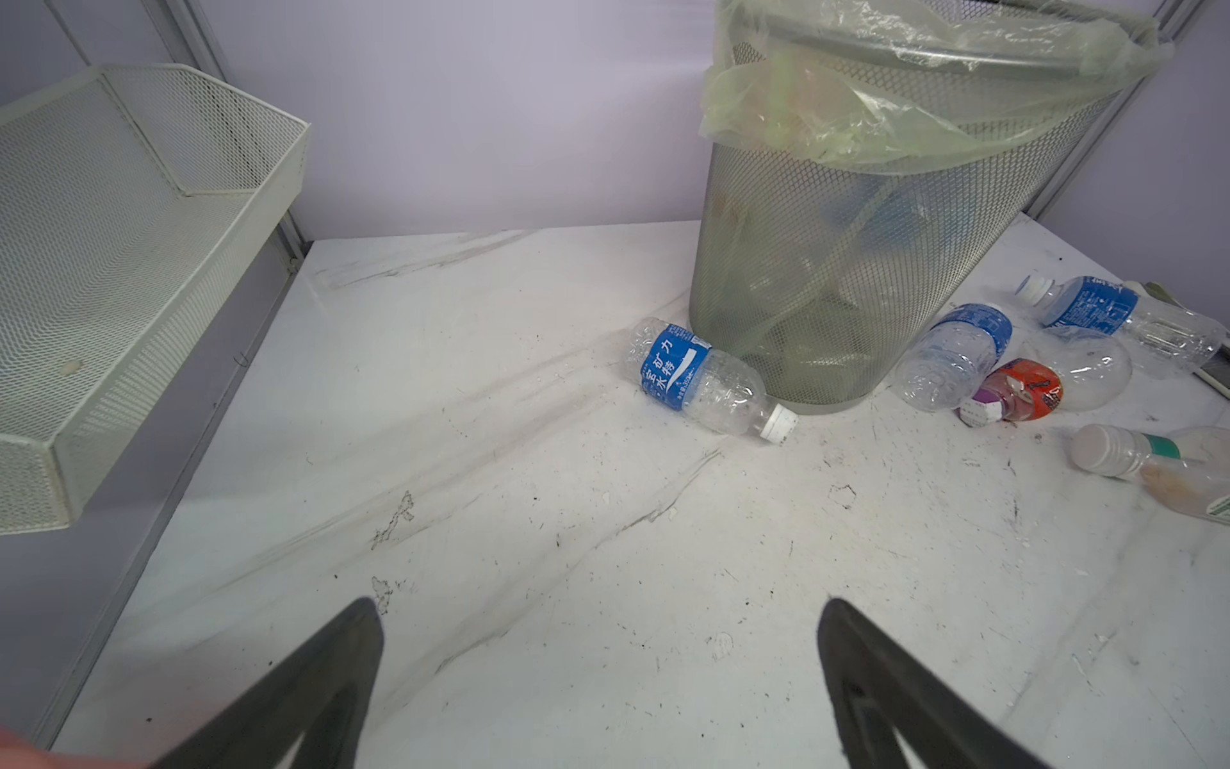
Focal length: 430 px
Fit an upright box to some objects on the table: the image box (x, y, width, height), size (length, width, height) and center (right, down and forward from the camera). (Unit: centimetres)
clear plastic bottle: [621, 318, 177, 125]; [17.0, 5.5, 6.2]; [7.6, 0.6, 40.5] cm

